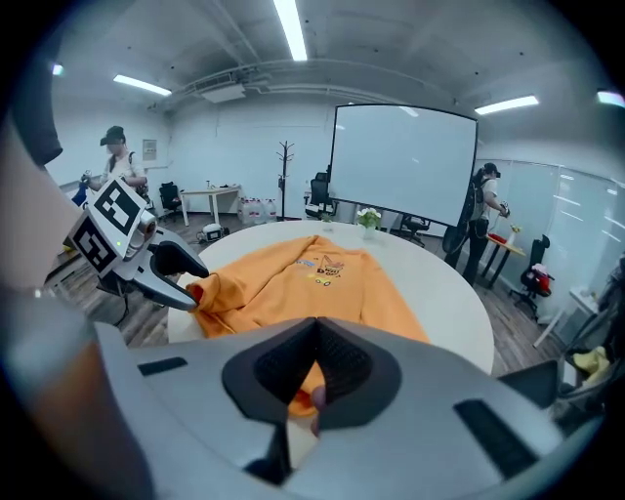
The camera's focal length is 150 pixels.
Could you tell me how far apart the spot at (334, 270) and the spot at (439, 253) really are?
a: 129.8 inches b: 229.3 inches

a

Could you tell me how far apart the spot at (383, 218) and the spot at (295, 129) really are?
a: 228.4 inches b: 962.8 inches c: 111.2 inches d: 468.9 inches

c

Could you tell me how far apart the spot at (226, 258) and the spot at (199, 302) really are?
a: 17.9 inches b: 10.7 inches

b

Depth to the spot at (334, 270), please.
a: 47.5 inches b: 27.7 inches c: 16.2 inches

c

